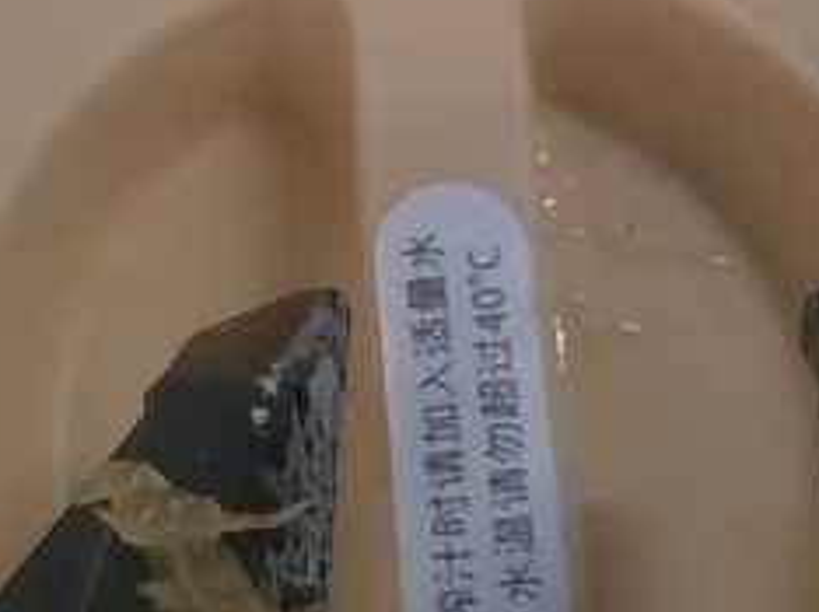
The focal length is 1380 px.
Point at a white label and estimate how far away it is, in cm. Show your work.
Location: (463, 361)
Opposite edges: (392, 445), (548, 430)
Span in pixels = sqrt((548 - 392)^2 + (445 - 430)^2) = 157 px
Physical span ≈ 1.1 cm
Distance from the camera = focal length * physical span / span in pixels = 1380 * 1.1 / 157 = 9.7 cm
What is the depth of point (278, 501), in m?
0.077
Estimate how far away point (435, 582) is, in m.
0.096
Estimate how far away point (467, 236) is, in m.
0.106
